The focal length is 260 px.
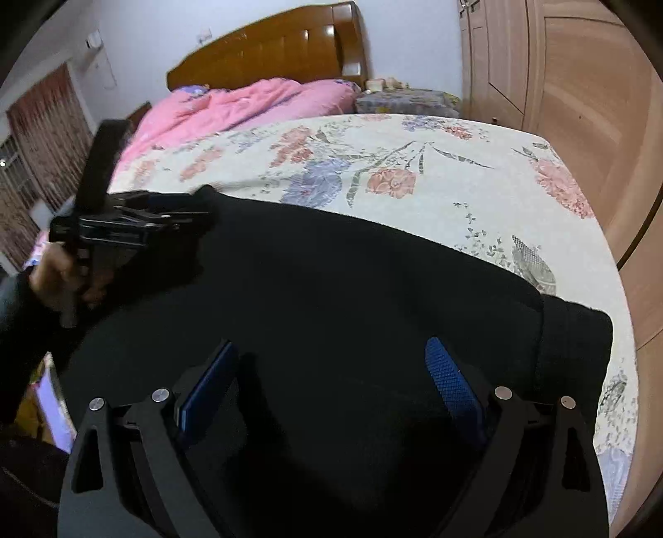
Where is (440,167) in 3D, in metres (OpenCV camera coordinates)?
(0.108, -0.108, 0.225)

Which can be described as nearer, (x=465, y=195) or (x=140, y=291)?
(x=140, y=291)

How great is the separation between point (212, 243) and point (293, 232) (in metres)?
0.067

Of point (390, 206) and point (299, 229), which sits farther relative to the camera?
point (390, 206)

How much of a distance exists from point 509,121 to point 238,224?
68.1 centimetres

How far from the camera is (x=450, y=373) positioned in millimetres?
84

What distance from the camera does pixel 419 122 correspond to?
303 millimetres

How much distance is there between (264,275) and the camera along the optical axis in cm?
15.3

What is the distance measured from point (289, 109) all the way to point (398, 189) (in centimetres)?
95.4

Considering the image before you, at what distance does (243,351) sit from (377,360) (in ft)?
0.224

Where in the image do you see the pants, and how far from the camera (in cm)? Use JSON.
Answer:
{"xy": [332, 269], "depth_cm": 14.8}

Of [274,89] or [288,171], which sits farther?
[274,89]

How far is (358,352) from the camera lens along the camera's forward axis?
11.6 cm

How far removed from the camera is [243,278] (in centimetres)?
15.4

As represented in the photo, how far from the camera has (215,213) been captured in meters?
0.205

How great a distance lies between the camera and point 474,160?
0.747ft

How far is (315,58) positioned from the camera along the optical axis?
3.704 feet

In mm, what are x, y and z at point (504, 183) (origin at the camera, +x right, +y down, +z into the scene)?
(168, -90, 198)
